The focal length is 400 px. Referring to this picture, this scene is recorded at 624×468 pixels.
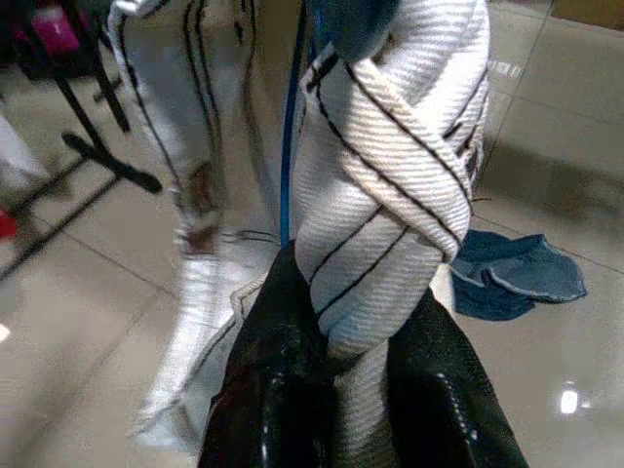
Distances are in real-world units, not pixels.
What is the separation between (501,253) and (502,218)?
12.3 cm

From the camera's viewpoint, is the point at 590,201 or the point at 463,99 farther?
the point at 590,201

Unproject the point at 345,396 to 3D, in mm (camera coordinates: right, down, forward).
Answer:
(5, 27, 61)

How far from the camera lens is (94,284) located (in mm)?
890

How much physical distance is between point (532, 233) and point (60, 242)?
45.32 inches

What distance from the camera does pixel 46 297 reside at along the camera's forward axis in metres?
0.876

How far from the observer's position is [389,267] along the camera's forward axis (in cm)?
5.7

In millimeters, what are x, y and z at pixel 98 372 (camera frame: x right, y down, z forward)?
(-444, 300, 798)

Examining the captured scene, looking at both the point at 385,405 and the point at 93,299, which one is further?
the point at 93,299

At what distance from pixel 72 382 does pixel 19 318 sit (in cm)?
20.7

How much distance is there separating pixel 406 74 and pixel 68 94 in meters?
1.044

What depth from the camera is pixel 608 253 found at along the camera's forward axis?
91.5 centimetres

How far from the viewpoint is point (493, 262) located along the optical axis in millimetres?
872

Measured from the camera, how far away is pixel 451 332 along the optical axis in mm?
62

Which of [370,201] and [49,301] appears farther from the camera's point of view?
[49,301]

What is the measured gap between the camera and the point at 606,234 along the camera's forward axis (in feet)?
3.084

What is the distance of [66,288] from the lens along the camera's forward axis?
886mm

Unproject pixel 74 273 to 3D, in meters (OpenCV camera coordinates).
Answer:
(-0.558, 0.107, 0.903)

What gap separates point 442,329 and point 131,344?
89.8 cm

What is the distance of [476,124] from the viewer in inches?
2.42

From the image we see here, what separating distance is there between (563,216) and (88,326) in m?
1.146
